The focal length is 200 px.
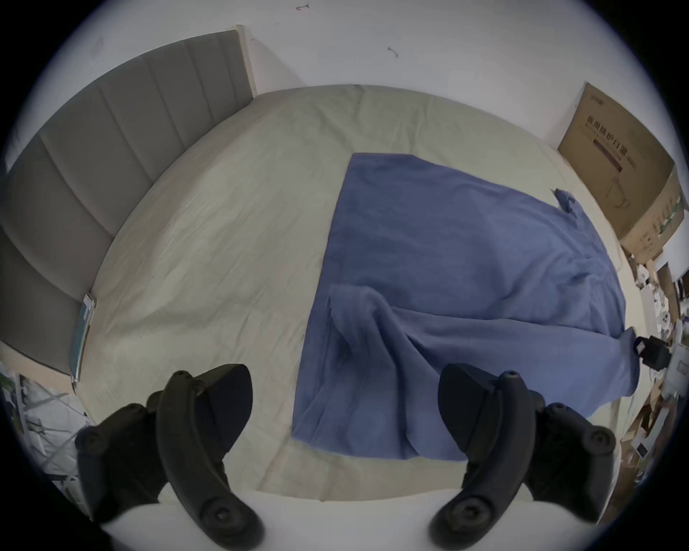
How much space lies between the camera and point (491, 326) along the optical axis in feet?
0.510

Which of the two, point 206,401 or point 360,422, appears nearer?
point 206,401

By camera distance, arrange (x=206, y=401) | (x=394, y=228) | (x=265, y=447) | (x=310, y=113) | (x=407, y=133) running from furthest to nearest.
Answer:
1. (x=310, y=113)
2. (x=407, y=133)
3. (x=394, y=228)
4. (x=265, y=447)
5. (x=206, y=401)

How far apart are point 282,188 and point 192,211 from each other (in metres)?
0.149

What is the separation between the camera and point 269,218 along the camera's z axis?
0.224 meters

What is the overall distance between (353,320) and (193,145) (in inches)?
24.70

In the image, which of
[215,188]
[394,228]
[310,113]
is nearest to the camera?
[394,228]

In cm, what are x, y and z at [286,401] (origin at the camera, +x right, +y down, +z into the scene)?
(-4.6, 9.9, 13.7)

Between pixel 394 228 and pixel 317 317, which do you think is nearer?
pixel 317 317

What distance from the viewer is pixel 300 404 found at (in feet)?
0.448

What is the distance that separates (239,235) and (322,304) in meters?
0.131

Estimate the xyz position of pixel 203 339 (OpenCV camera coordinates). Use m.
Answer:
(-0.135, 0.061, 0.159)

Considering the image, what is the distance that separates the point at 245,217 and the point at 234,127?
0.415 m

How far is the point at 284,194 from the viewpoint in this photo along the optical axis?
24.3 cm

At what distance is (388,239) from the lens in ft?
0.674

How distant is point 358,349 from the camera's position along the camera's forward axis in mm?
155

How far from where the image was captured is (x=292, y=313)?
172 millimetres

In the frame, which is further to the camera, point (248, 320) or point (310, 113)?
point (310, 113)

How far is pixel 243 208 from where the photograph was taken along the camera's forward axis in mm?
235

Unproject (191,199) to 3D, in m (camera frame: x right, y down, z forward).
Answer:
(-0.251, -0.125, 0.257)

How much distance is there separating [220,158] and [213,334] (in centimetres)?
35.0

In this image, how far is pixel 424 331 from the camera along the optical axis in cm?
16.0

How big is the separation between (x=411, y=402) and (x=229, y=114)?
88.2 cm
